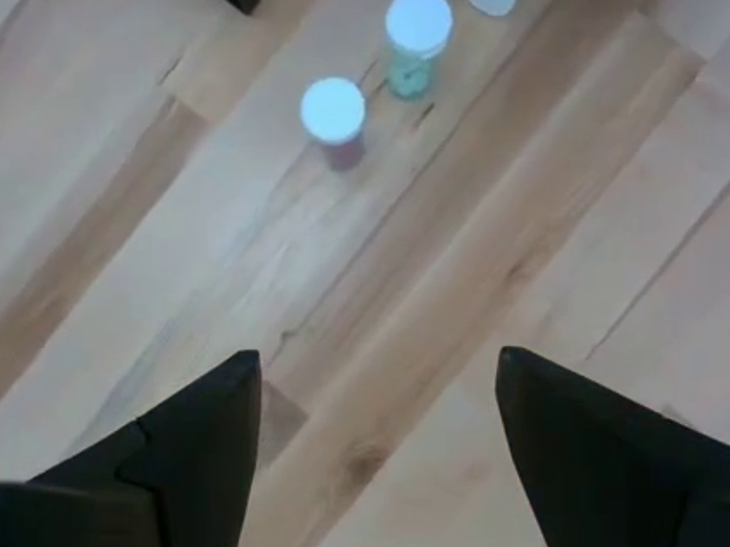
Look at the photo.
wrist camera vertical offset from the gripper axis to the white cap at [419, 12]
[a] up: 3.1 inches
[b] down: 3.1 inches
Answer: a
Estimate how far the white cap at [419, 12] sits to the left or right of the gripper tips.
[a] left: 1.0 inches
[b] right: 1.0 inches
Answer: b
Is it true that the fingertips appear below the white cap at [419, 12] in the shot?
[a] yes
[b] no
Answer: a
